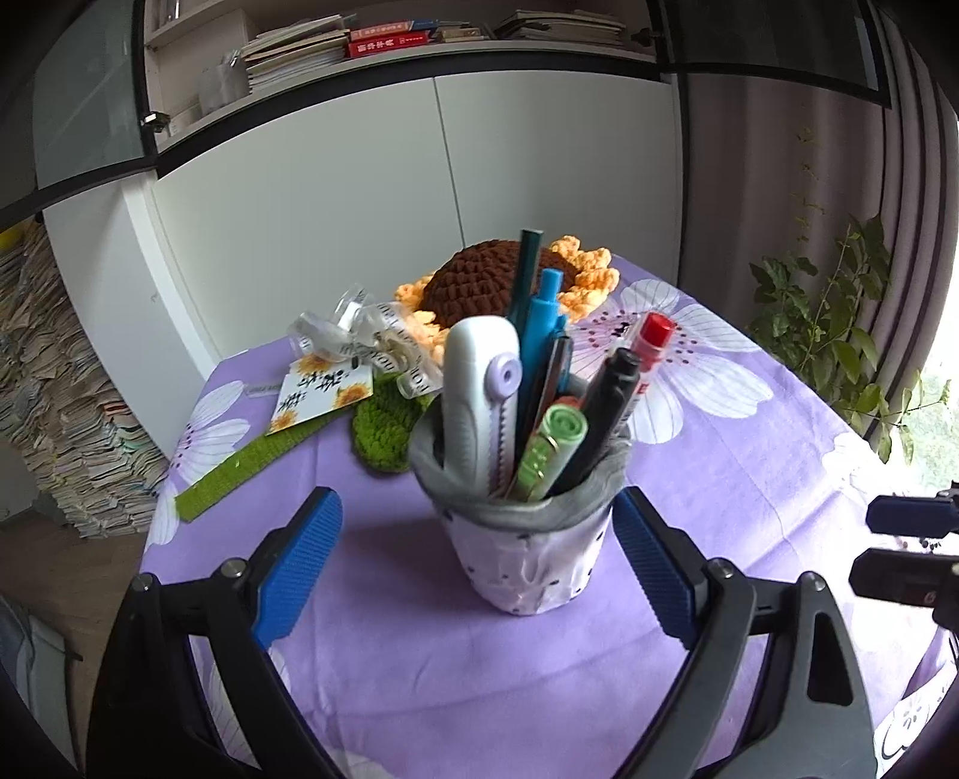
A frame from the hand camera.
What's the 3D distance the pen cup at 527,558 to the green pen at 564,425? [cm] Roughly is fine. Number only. 5
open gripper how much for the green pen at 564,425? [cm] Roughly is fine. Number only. 1
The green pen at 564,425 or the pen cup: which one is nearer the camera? green pen
